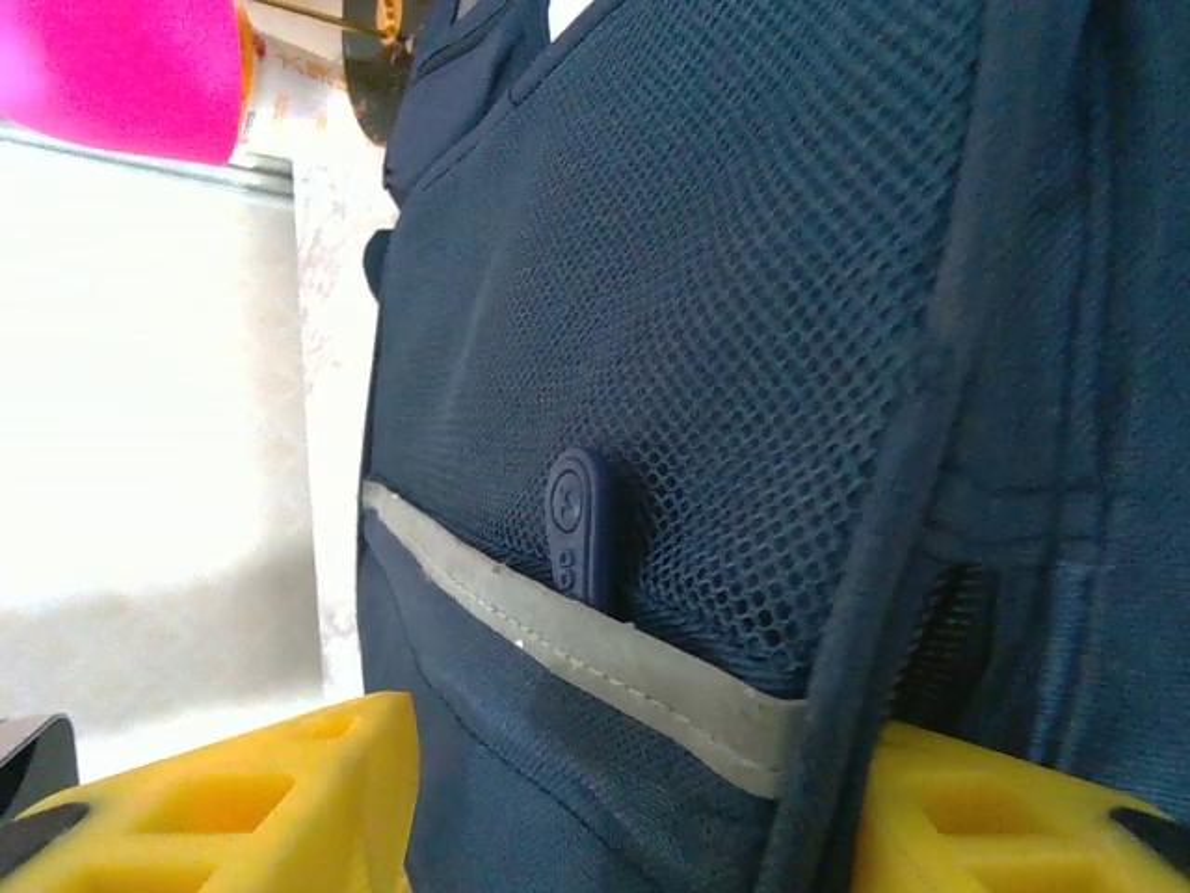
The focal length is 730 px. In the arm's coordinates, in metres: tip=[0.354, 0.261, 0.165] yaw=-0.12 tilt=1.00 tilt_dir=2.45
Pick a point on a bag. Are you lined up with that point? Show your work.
Bag: at (778, 419)
Going straight down, the gripper lands at: (608, 732)
Offset right in the picture: about 0.024 m
Offset up in the picture: about 0.038 m
Picture right, in the arm's axes = (cos(yaw), sin(yaw)) = (cos(-0.12), sin(-0.12)) = (0.993, -0.120)
Picture up, in the arm's axes = (-sin(yaw), cos(yaw)) = (0.120, 0.993)
Move = offset right * picture right + offset up * picture up = 0.024 * (0.993, -0.120) + 0.038 * (0.120, 0.993) = (0.028, 0.035) m
Goal = tip + move = (0.354, 0.261) + (0.028, 0.035) = (0.382, 0.296) m
Length of the move = sqrt(0.028^2 + 0.035^2) = 0.045 m
Lined up (within 0.02 m)? 0.045 >= 0.02, so no
